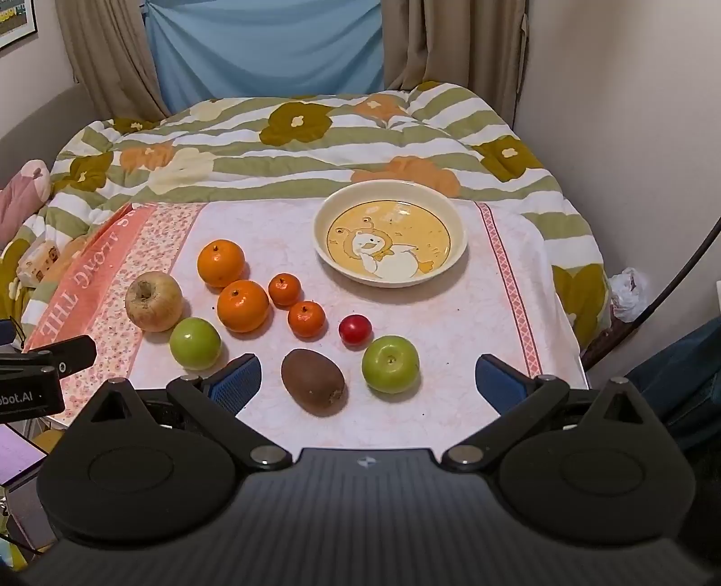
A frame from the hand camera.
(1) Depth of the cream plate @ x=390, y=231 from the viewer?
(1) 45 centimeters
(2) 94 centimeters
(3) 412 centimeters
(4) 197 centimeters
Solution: 1
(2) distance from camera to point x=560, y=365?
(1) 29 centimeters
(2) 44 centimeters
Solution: 1
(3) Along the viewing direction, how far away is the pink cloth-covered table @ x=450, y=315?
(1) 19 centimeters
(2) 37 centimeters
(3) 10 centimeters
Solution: 2
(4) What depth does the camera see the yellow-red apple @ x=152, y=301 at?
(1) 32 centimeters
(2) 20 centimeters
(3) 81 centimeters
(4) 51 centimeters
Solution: 1
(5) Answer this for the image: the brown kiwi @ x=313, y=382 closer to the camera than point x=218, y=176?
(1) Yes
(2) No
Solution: 1
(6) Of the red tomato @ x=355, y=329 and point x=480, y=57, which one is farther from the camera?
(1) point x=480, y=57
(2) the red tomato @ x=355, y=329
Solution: 1
